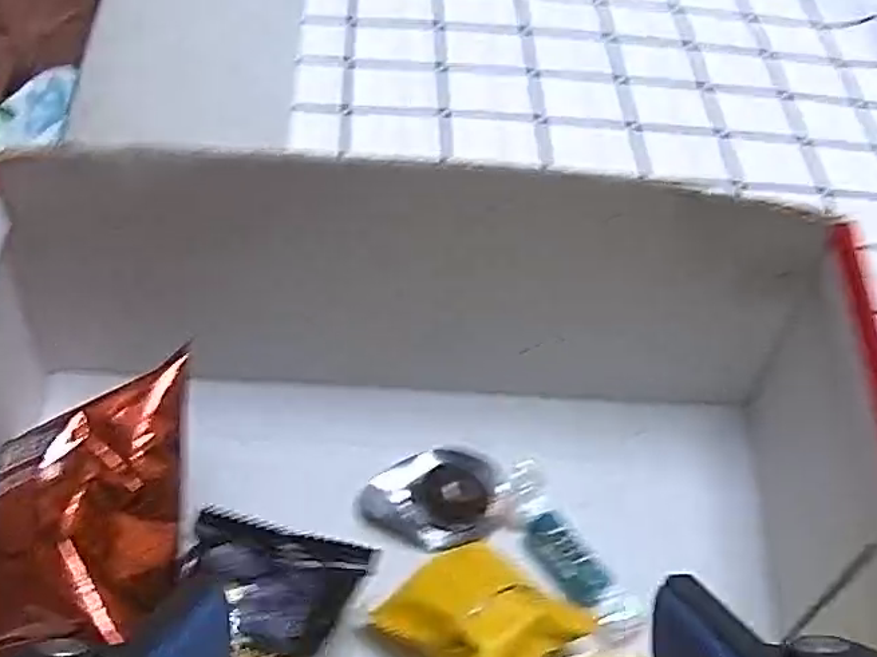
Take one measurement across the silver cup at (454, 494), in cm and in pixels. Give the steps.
Actual size ≈ 5.1 cm
Edges: (364, 522), (507, 479)
Size in pixels = √((507 - 364)² + (522 - 479)²) = 149 px
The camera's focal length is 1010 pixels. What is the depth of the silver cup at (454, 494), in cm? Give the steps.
Distance = focal length × actual size / size in pixels = 1010 × 5.1 / 149 = 34.6 cm
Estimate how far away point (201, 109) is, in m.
0.46
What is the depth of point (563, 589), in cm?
32.5
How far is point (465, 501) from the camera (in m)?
0.34
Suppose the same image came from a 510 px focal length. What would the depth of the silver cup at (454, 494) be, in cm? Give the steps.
Distance = focal length × actual size / size in pixels = 510 × 5.1 / 149 = 17.5 cm
